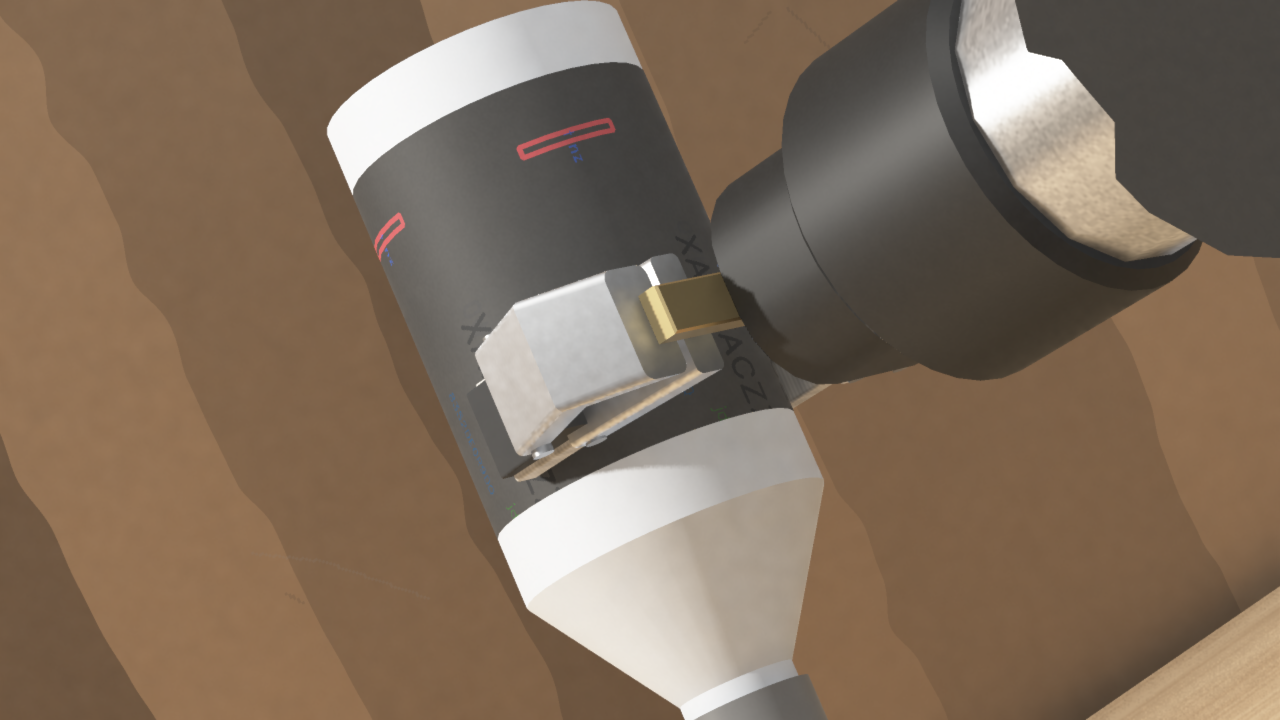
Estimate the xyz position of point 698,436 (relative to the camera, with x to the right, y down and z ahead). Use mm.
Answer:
(12, 16, 757)

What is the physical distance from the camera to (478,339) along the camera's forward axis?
76.8cm

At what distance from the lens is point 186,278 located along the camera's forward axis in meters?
0.884

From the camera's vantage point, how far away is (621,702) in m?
0.950

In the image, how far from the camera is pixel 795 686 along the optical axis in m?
0.769

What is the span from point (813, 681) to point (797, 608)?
7.93 inches

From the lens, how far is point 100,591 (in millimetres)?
883

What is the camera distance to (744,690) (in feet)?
2.515

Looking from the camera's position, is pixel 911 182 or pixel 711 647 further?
pixel 711 647

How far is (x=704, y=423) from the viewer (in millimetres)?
759

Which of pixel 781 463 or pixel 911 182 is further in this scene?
pixel 781 463

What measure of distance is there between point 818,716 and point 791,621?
0.021 metres

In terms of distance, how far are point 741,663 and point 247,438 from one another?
18.0cm

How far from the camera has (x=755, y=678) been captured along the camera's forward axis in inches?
30.22

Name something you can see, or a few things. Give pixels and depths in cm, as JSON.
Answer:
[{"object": "bottle", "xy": [543, 205], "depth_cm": 76.5}]

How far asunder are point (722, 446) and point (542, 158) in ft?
0.235

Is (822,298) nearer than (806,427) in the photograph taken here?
Yes

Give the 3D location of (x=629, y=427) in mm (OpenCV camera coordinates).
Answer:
(-2, 14, 756)
